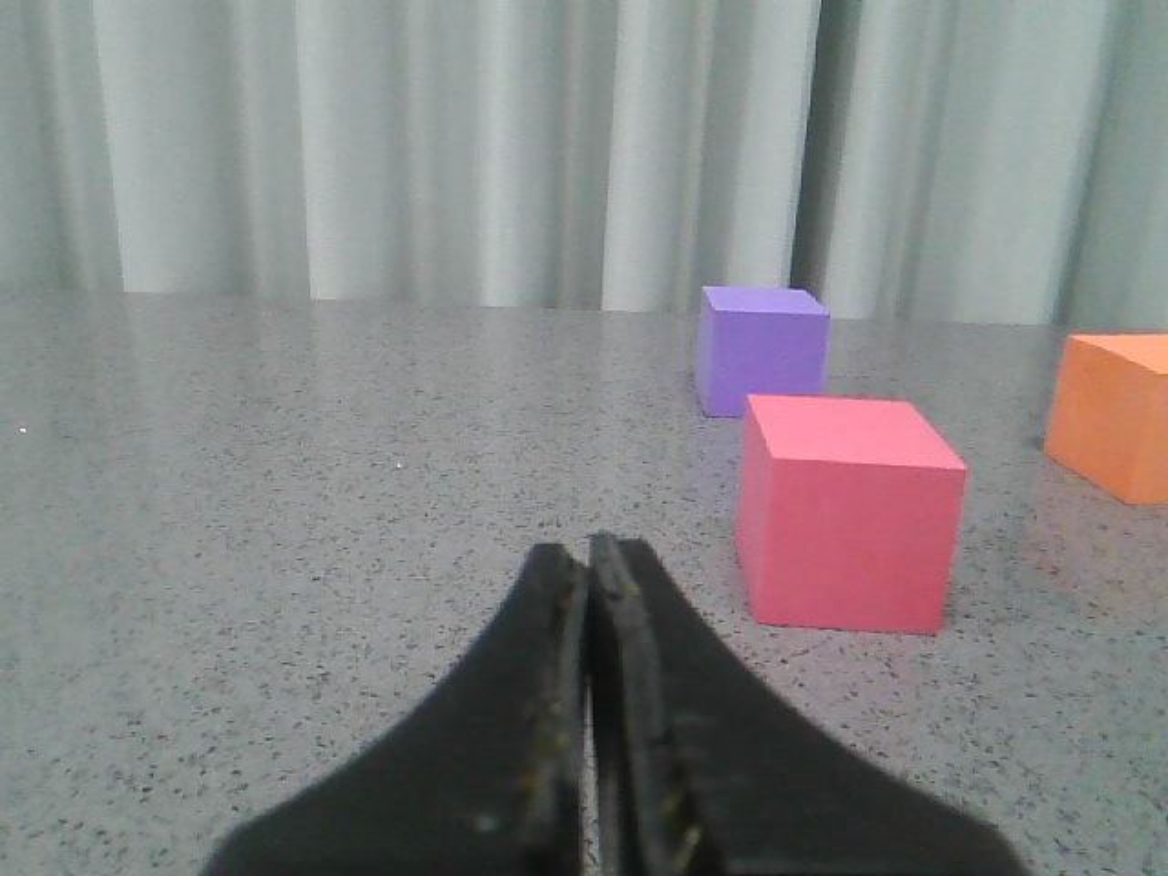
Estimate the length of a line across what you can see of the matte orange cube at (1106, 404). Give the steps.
Real size ~ 7.3 cm
Edge pixels: (1106, 334), (1106, 490)
Size in pixels = 490 - 334 = 156 px
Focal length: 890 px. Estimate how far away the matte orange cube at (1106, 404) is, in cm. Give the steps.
Depth = focal length * real size / size in pixels = 890 * 7.3 / 156 = 41.6 cm
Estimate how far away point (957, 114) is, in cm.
69.0
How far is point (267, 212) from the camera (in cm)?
71.3
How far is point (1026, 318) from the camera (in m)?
0.716
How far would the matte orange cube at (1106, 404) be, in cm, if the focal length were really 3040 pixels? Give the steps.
Depth = focal length * real size / size in pixels = 3040 * 7.3 / 156 = 142.3 cm
